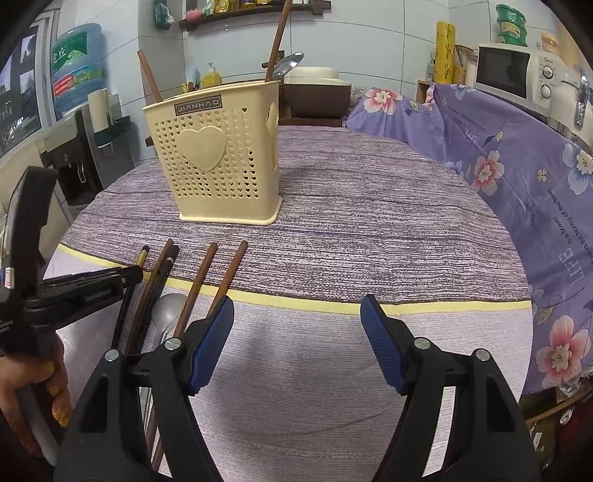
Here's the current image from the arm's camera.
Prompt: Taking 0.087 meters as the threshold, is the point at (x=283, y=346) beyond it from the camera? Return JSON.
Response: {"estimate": true}

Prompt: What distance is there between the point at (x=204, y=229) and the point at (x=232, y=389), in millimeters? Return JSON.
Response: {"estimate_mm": 184}

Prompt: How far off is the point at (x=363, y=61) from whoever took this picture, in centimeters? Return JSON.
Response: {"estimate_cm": 86.3}

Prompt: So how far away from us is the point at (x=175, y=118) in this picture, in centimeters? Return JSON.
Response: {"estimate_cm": 17.7}

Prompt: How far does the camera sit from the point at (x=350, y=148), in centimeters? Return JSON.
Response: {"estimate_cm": 43.9}

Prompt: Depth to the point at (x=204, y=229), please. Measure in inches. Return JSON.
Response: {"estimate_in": 10.0}

